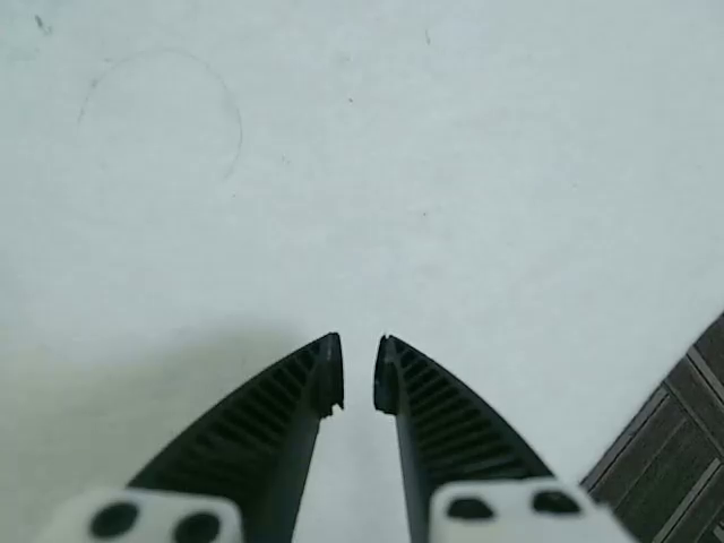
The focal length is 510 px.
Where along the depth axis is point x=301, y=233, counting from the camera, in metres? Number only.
0.148
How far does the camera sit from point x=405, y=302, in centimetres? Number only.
15.6
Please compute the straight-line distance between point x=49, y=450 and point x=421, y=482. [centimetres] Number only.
10.7
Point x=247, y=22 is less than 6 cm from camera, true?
No.
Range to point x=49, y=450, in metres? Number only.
0.134
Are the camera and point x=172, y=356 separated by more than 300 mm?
No.
